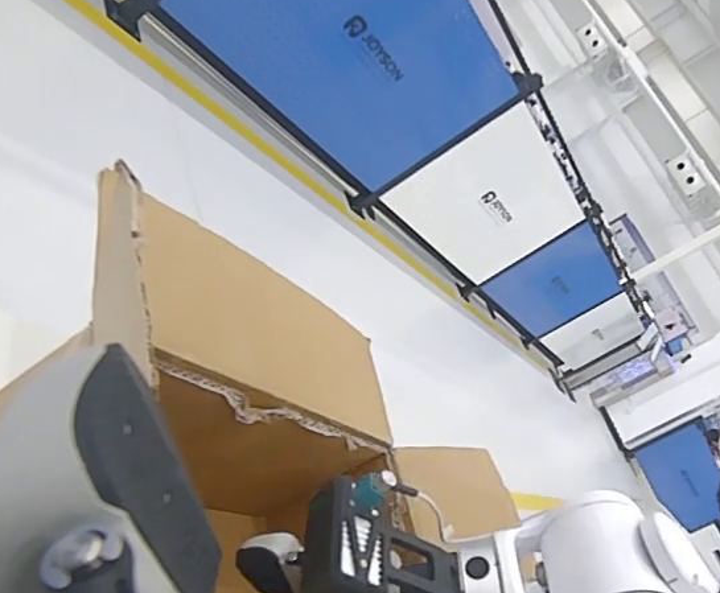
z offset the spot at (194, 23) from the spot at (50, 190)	0.82 m
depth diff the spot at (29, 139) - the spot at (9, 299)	0.31 m
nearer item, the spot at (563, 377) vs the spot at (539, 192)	the spot at (539, 192)
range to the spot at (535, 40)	7.07 m
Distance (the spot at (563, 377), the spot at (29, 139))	4.72 m
